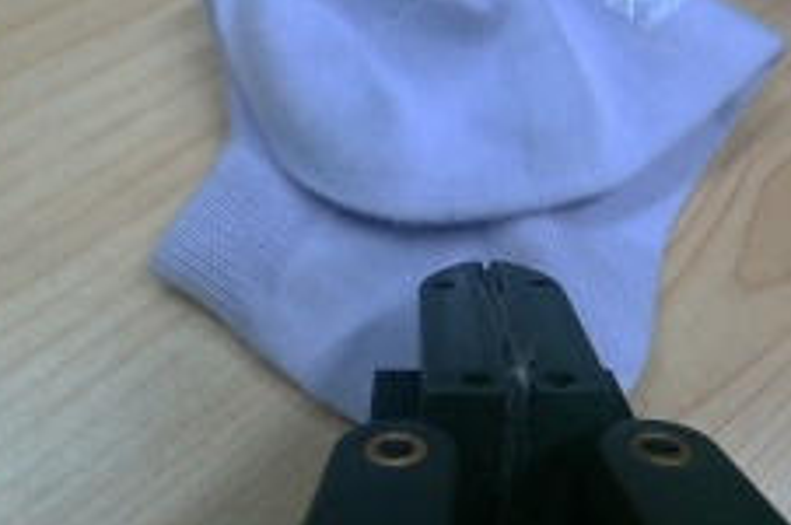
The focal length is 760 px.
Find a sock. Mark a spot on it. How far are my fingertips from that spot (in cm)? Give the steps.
Where the fingertips would meet: pixel (478, 355), depth: about 11.4 cm
Sock: pixel (488, 103), depth: about 12.1 cm
Forward = object depth - fingertip depth = 12.1 - 11.4 = 0.7 cm
Right of the fingertips: about 0.2 cm
Down from the fingertips: about -4.0 cm
Distance = sqrt(forward^2 + right^2 + down^2) = sqrt(0.7^2 + 0.2^2 + (-4.0)^2) = 4.1 cm
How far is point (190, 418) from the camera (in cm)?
11.0
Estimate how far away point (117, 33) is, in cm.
13.8
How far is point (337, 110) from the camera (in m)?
0.121
